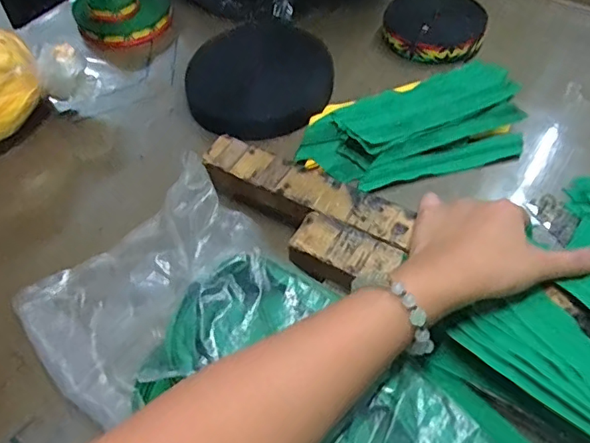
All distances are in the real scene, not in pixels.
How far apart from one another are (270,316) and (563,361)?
184 mm

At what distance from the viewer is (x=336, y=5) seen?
0.698 metres

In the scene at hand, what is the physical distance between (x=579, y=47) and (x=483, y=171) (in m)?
0.244

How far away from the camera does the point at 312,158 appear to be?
0.500 meters

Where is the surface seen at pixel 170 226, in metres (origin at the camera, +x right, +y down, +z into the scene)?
(-0.091, 0.004, 0.390)

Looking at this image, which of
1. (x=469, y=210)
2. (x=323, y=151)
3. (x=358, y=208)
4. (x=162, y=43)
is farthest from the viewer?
(x=162, y=43)

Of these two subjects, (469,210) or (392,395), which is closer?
(392,395)

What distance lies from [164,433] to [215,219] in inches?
6.81

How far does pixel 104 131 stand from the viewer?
585 millimetres

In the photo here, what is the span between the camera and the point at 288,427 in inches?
10.22

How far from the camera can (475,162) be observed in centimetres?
51.0

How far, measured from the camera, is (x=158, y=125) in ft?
1.811

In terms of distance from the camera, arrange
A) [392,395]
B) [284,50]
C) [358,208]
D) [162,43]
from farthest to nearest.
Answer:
[162,43]
[284,50]
[358,208]
[392,395]

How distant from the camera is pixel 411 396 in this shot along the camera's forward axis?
314 millimetres

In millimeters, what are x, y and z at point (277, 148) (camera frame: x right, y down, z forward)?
(-17, -70, 518)

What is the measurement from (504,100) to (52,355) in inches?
17.66

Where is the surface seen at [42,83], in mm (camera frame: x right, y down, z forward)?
(-247, -135, 522)

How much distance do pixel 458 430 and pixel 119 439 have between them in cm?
18.5

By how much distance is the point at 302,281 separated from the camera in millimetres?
360

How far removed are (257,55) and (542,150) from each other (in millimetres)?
304

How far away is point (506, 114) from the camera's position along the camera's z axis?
0.519 meters

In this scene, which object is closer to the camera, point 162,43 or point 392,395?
point 392,395

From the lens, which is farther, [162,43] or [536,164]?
[162,43]
